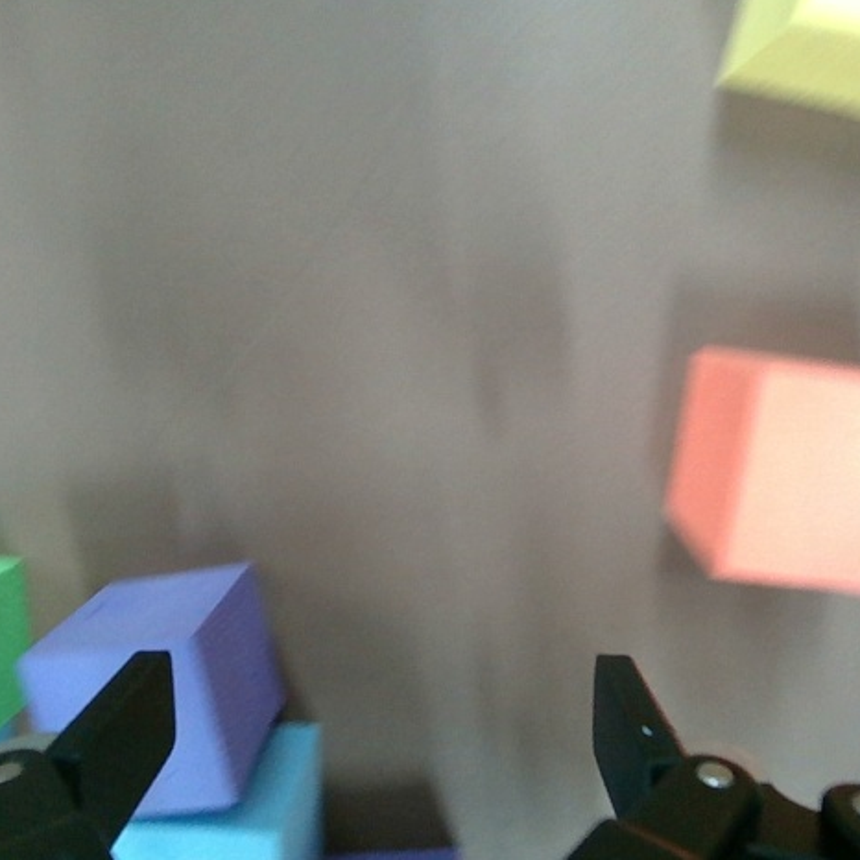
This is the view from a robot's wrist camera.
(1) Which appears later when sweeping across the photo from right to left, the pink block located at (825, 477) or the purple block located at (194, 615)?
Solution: the purple block
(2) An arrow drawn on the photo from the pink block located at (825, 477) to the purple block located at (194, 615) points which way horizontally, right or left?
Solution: left
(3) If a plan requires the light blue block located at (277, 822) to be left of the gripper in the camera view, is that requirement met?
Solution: yes
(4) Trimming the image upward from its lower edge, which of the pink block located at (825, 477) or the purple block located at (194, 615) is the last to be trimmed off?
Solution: the pink block
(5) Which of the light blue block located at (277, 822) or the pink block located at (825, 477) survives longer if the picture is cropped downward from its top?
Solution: the light blue block
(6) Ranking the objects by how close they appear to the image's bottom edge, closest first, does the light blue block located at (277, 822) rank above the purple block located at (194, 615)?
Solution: yes
